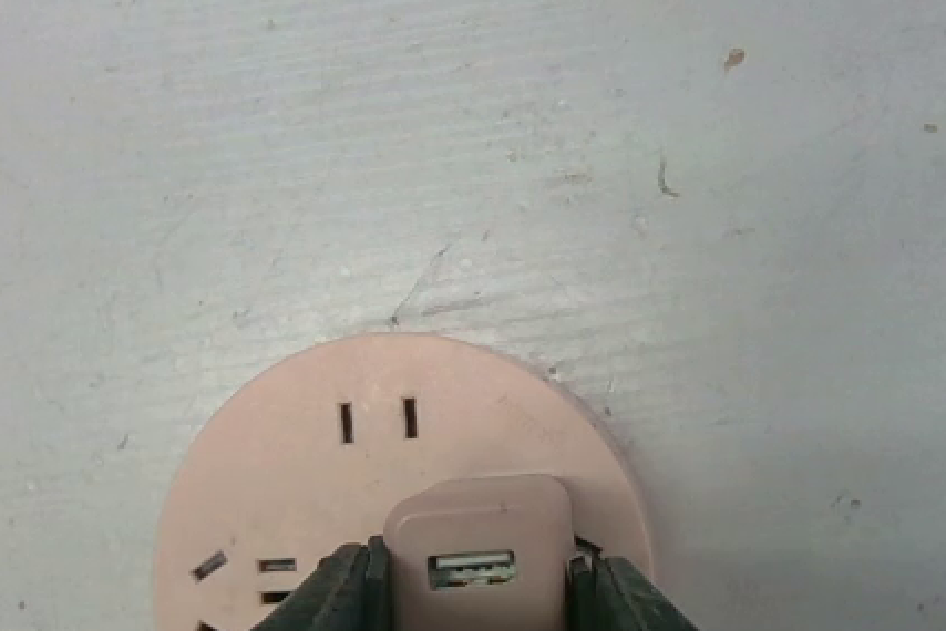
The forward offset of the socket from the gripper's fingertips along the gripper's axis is 41 millimeters.
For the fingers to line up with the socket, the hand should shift 20 millimeters left.
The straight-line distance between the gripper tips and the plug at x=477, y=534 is 16 millimeters.
